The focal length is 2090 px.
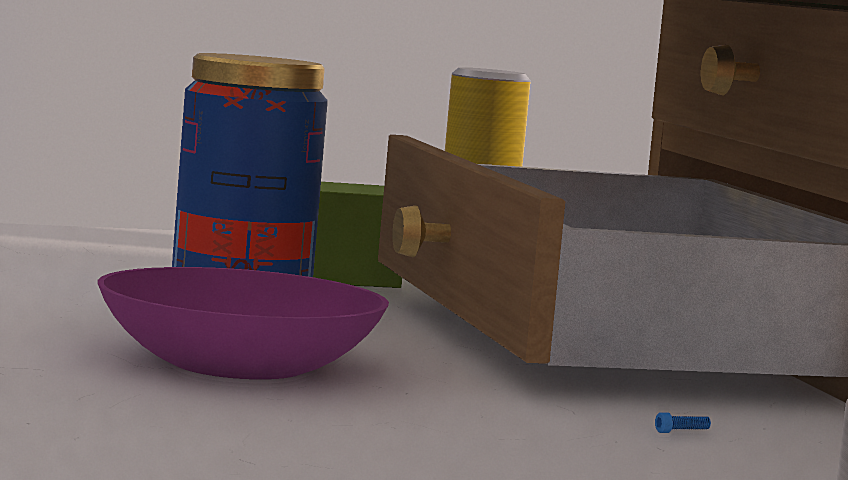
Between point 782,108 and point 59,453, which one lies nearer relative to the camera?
point 59,453

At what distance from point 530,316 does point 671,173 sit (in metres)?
0.367

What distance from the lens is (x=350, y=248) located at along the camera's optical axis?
128.6 centimetres

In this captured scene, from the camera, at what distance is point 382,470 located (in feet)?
2.705

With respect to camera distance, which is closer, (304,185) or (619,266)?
(619,266)

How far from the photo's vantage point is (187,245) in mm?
1162

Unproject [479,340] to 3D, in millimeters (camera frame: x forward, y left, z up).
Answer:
(1137, -30, -55)

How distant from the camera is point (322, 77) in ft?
3.842

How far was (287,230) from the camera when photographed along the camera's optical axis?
115.7 centimetres

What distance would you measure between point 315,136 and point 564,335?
241 millimetres

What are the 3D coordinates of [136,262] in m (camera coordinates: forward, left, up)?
(1.306, 0.180, -0.014)

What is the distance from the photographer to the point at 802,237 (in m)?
1.168

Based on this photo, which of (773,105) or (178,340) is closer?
(178,340)

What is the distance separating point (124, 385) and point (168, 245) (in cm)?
45.9

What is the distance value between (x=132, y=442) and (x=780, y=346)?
34.2cm

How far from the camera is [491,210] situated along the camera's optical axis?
104.6cm

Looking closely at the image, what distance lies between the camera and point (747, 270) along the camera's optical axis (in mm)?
1004

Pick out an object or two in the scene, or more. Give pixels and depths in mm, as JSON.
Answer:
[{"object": "jar", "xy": [250, 164], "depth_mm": 1143}, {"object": "bowl", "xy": [237, 334], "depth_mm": 941}]
